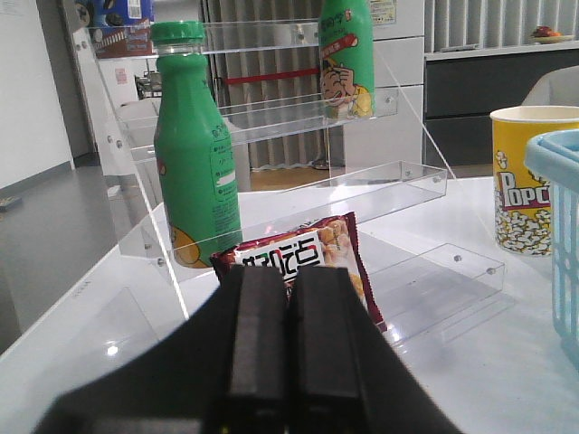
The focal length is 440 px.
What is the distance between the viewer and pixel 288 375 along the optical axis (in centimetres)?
7.5

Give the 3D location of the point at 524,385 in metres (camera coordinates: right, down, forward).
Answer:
(0.191, 0.154, 0.365)

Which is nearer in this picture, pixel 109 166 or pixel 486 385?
pixel 486 385

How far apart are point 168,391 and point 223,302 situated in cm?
3.2

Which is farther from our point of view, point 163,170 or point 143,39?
point 143,39

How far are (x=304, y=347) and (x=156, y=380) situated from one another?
2.6cm

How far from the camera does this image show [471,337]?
0.429 meters

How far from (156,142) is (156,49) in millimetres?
74

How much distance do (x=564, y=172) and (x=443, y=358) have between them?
19.5cm

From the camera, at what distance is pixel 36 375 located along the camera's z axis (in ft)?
1.410

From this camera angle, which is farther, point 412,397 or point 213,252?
point 213,252

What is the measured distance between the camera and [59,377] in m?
0.424

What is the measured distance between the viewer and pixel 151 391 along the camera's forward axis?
62 millimetres

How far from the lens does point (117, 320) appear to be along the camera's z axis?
1.684ft

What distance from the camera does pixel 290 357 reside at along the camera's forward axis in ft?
0.264

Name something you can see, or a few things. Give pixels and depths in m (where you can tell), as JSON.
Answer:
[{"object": "popcorn cup", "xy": [525, 176]}, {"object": "green bottle", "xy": [192, 154], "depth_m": 0.361}, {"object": "maroon-edged cracker packet", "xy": [312, 254], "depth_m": 0.388}]

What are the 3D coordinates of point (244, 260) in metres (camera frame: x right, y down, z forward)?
(-0.037, 0.052, 0.357)

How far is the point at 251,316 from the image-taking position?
0.090 metres
